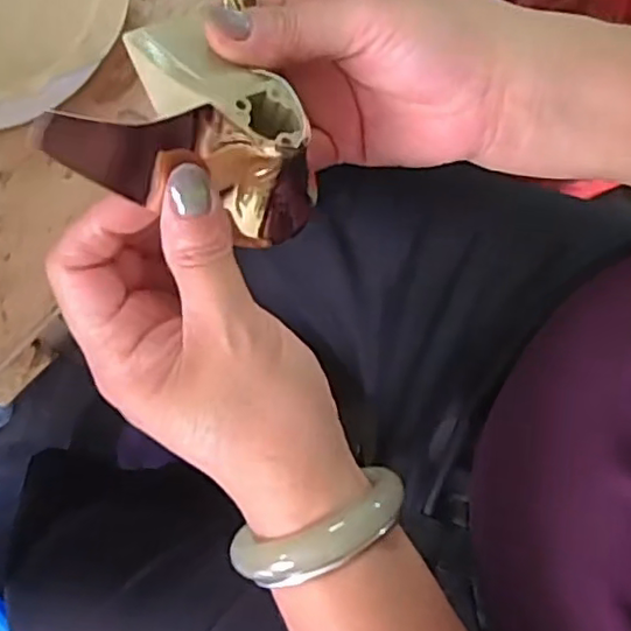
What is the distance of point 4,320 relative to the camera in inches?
12.76

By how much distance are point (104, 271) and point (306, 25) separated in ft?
0.36

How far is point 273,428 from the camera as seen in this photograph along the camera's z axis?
23.0 centimetres

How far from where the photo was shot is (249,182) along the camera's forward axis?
239mm

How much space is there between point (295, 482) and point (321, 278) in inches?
13.49

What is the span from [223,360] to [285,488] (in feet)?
0.16

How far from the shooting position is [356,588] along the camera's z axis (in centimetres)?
24.2

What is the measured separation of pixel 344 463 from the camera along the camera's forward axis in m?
0.25

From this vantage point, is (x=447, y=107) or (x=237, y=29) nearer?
(x=237, y=29)

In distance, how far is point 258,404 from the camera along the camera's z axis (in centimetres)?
22.8

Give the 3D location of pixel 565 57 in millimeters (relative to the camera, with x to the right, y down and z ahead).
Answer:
(96, -99, 274)

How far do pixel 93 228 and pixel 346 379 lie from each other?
356 mm

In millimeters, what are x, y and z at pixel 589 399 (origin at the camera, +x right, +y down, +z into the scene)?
(121, 38, 311)

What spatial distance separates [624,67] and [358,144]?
0.11 metres

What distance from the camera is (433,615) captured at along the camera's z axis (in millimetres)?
268

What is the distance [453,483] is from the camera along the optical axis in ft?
1.23

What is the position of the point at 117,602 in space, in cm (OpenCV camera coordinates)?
(-13.2, 19.0, 45.6)

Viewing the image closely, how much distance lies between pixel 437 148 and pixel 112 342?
151 mm

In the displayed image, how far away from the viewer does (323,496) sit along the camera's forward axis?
0.24 metres
